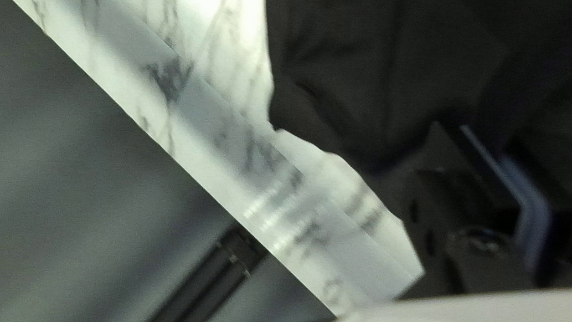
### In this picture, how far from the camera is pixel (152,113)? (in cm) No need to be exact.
64

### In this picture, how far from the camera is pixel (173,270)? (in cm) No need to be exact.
64

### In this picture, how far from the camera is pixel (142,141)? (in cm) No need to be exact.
70

